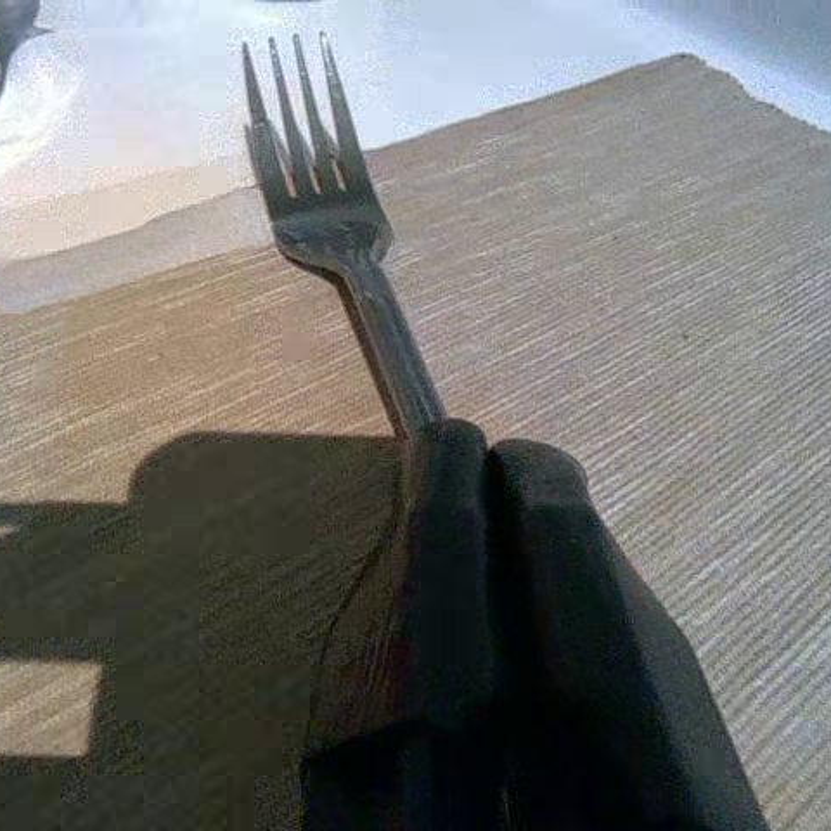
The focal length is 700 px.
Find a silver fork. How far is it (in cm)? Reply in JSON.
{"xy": [329, 225], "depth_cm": 15.5}
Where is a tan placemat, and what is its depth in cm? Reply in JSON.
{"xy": [669, 281], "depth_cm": 14.8}
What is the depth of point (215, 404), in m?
0.124
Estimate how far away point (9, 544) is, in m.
0.106
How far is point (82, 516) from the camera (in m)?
0.109
